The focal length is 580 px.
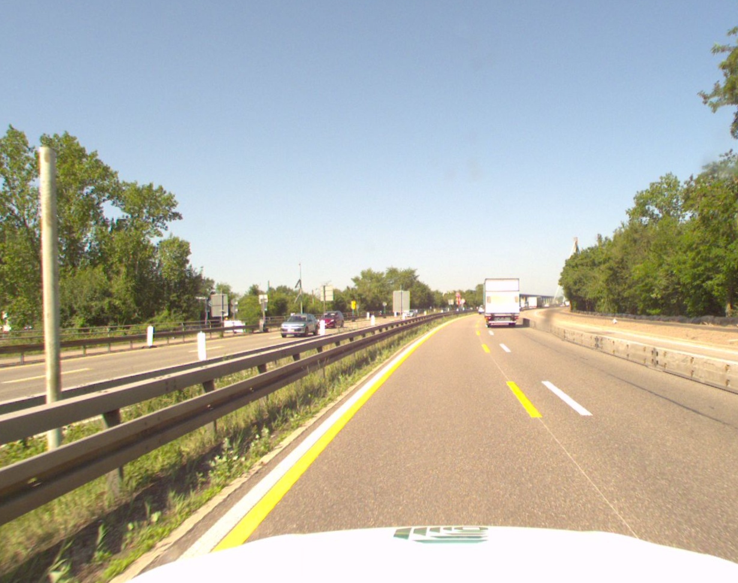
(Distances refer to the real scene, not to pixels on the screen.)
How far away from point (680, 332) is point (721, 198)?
1109 centimetres

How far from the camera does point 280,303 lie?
229 feet

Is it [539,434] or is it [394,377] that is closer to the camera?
[539,434]

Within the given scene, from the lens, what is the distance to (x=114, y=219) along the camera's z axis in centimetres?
5263

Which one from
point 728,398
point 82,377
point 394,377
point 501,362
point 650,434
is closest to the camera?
point 650,434

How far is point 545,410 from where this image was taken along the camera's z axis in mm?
8112

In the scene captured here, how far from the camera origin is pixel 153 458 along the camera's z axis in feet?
19.5

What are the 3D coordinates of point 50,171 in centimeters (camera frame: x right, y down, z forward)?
(-330, -124, 658)

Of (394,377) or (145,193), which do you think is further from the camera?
(145,193)

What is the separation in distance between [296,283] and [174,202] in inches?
959

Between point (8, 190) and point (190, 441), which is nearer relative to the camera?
point (190, 441)

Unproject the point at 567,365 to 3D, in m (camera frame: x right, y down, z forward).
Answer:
(5.07, 1.84, 14.17)

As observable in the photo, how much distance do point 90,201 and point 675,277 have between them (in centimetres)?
4613

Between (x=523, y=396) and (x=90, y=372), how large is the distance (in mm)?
16617

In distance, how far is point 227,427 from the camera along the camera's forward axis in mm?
7240

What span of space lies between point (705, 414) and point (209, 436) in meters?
6.36

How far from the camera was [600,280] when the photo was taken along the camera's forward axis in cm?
6267

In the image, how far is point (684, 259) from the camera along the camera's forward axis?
35.3m

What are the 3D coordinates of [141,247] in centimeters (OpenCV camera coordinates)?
(-1841, -348, 5055)

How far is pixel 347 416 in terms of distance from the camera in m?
8.23

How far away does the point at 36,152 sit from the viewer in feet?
21.4

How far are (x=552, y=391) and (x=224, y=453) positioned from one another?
622cm

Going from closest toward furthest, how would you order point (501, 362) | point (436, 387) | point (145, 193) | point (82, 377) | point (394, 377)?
point (436, 387)
point (394, 377)
point (501, 362)
point (82, 377)
point (145, 193)
